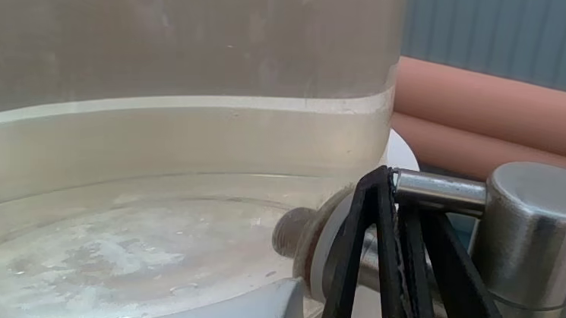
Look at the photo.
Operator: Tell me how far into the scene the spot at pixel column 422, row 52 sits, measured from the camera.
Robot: About 103 centimetres.
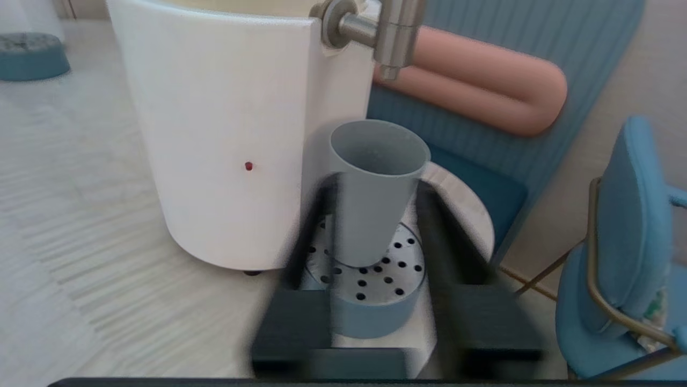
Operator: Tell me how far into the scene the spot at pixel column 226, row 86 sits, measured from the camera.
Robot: About 23 centimetres.
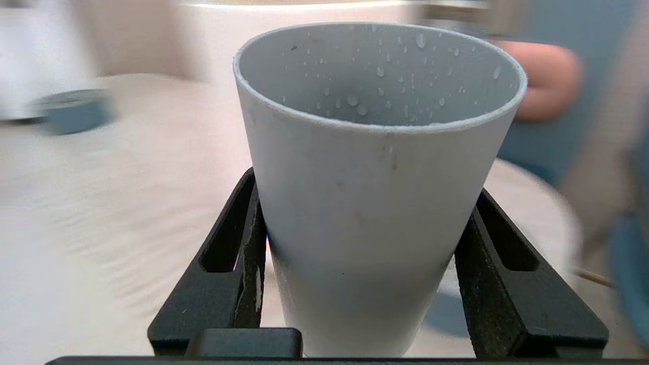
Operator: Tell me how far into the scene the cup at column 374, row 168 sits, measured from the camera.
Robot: About 6 centimetres.
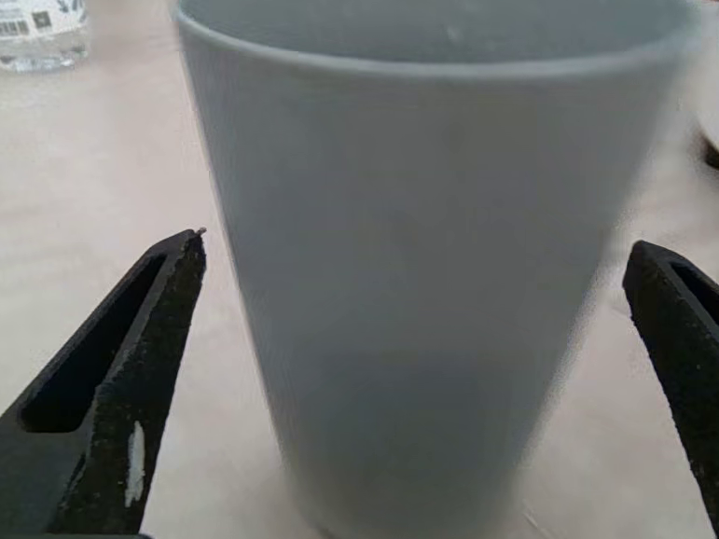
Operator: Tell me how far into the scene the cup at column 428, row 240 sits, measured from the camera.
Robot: About 8 centimetres.
